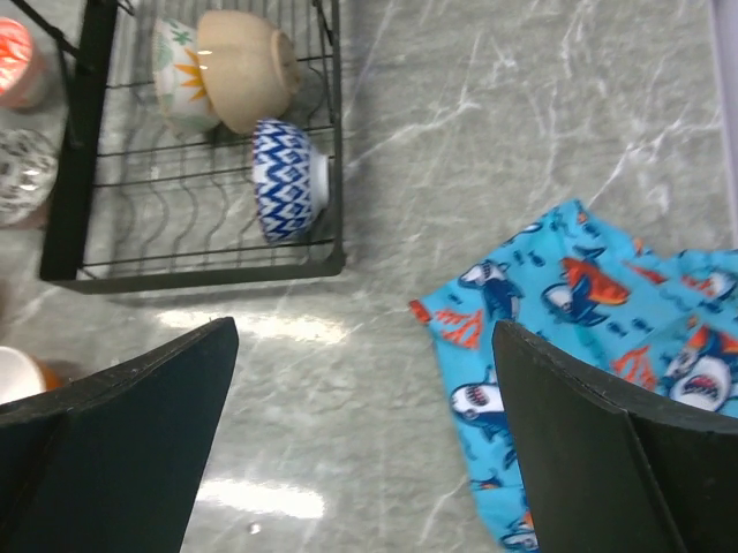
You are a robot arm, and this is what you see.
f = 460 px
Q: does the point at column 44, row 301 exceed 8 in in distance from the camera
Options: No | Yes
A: Yes
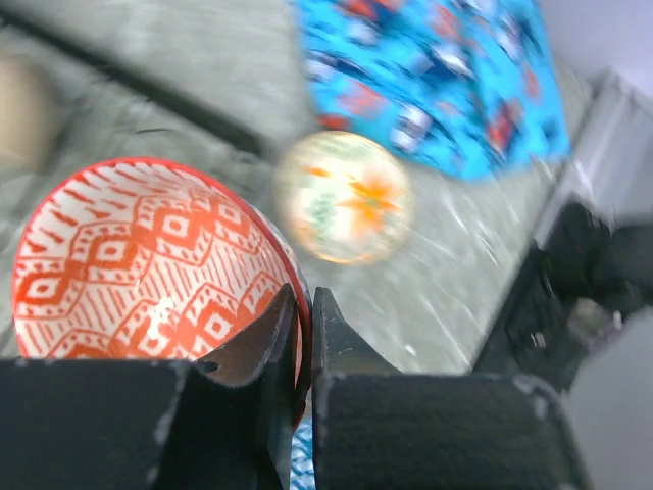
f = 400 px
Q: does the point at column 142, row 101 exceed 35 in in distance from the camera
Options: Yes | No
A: No
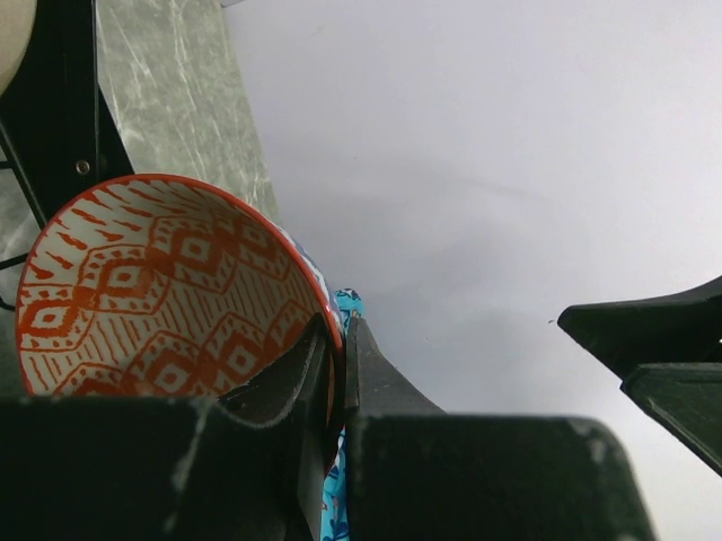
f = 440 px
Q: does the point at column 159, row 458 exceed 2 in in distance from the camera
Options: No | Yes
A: No
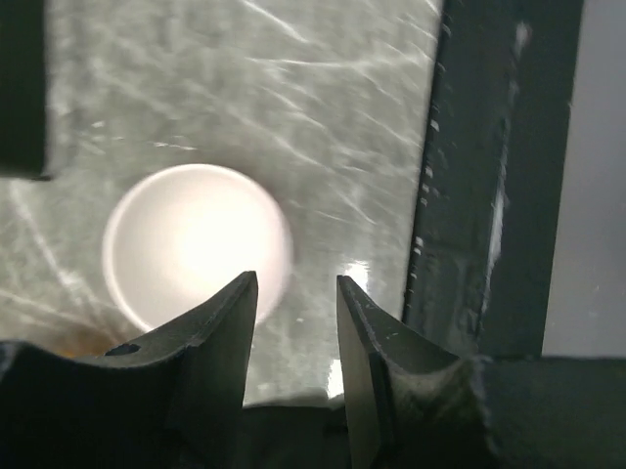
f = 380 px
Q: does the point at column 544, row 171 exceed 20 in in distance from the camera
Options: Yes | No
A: No
